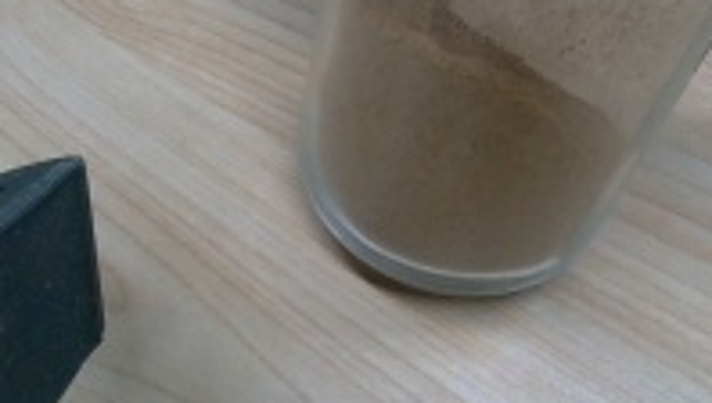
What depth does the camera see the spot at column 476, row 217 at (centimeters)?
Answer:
7.9 centimeters
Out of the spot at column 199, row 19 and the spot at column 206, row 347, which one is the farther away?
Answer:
the spot at column 199, row 19
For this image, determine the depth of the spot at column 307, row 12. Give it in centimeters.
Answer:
12.3 centimeters
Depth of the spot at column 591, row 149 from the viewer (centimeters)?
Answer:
7.3 centimeters
